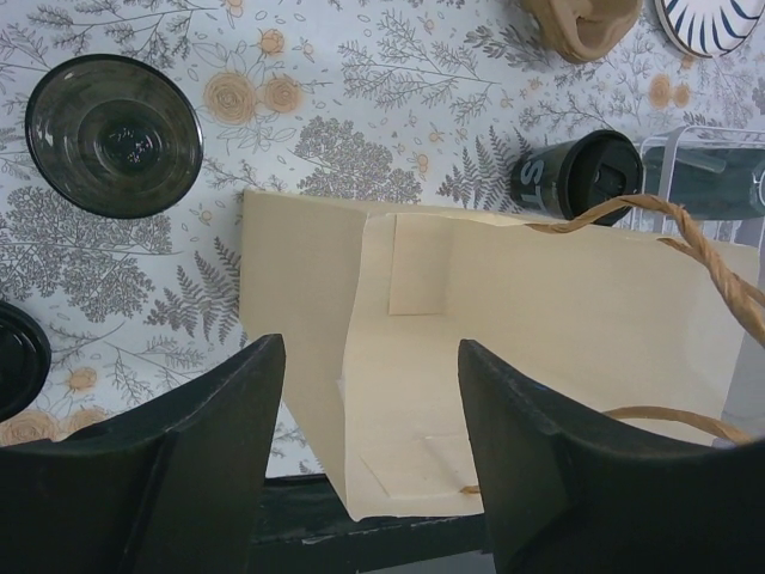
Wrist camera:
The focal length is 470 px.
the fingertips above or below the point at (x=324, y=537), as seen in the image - Above.
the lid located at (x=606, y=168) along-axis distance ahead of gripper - 26 centimeters.
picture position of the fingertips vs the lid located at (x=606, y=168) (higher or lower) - Lower.
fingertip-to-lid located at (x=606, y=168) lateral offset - 20 centimeters right.
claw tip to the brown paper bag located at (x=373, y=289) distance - 28 centimeters.
